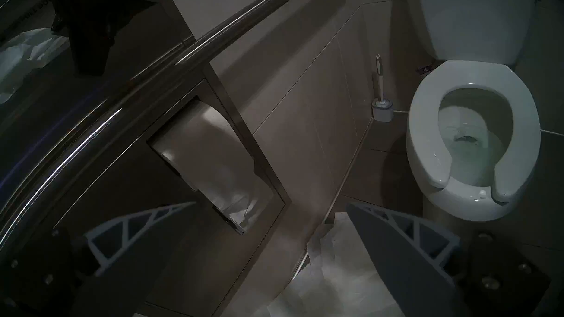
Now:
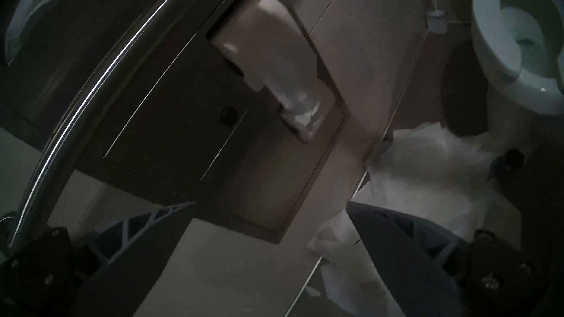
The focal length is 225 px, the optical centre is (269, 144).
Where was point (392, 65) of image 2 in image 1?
[335, 153]
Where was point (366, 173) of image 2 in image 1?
[307, 256]
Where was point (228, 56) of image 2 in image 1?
[167, 160]
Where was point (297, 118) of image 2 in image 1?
[231, 215]
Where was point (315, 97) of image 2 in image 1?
[250, 196]
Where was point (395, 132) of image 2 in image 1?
[337, 214]
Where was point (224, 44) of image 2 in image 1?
[163, 151]
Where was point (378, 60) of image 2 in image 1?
[321, 150]
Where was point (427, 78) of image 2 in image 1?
[369, 164]
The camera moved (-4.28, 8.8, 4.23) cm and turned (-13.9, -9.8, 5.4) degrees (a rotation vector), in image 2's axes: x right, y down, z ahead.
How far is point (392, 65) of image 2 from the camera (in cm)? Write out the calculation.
Same point in image 1: (335, 153)
Lens distortion: too large to triangulate
Estimated depth ≈ 83.5 cm
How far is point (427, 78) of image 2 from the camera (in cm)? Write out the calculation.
Same point in image 1: (369, 164)
Lens distortion: too large to triangulate
Estimated depth ≈ 93.9 cm
